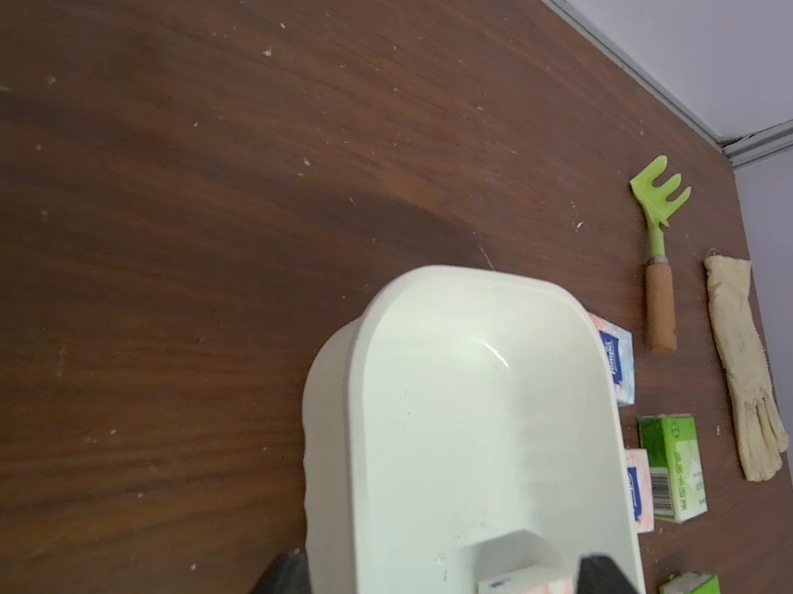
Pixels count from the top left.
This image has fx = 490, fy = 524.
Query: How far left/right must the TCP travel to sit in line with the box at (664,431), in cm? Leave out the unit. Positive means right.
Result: 16.5
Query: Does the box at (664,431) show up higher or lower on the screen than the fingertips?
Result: Higher
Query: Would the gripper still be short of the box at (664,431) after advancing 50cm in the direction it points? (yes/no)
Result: No
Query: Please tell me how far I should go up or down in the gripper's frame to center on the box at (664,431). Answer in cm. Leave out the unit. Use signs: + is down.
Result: 18.2
